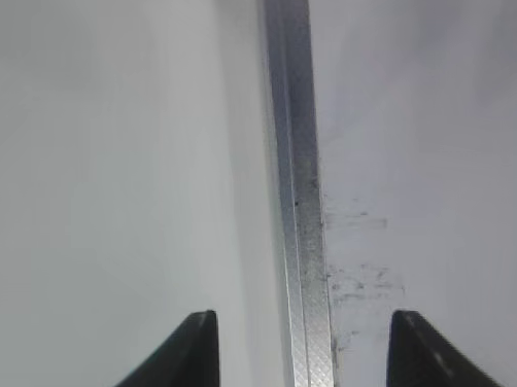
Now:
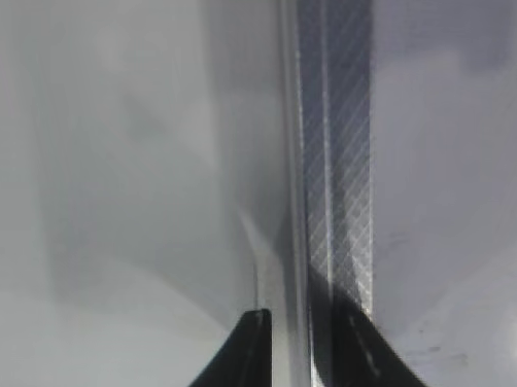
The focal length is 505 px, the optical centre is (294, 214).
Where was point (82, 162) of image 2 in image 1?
[136, 81]
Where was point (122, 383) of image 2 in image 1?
[155, 238]
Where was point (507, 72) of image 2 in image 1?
[404, 29]
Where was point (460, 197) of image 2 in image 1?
[381, 113]
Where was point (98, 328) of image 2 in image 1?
[141, 196]
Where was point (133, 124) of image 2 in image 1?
[166, 58]
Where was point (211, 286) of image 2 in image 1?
[215, 171]
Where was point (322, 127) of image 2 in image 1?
[285, 63]
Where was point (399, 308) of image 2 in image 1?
[343, 193]
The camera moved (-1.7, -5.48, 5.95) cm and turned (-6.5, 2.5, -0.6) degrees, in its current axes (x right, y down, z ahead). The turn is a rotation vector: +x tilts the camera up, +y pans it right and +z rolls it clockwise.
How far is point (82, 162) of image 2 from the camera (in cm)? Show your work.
In image 1: (136, 81)
Lens distortion: small
With the camera's turn undone = (136, 81) rotated by (6.5, -2.5, 0.6) degrees = (107, 13)
Disparity in y = 13 − 162 = -149 px
Pixels from centre = 13 − 214 = -201 px
Depth = (focal length × move down − pixels from centre × move ahead) ÷ disparity = (505 × (-5.48) − (-201) × 5.95) ÷ (-149) = (-2767.4 − (-1195.95)) ÷ (-149) = -1571.45 ÷ (-149) = 10.5 cm
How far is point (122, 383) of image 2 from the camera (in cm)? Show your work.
In image 1: (155, 238)
Lens distortion: small
With the camera's turn undone = (155, 238) rotated by (6.5, -2.5, 0.6) degrees = (131, 179)
Disparity in y = 179 − 383 = -204 px
Pixels from centre = 179 − 214 = -35 px
Depth = (focal length × move down − pixels from centre × move ahead) ÷ disparity = (505 × (-5.48) − (-35) × 5.95) ÷ (-204) = (-2767.4 − (-208.25)) ÷ (-204) = -2559.15 ÷ (-204) = 12.5 cm
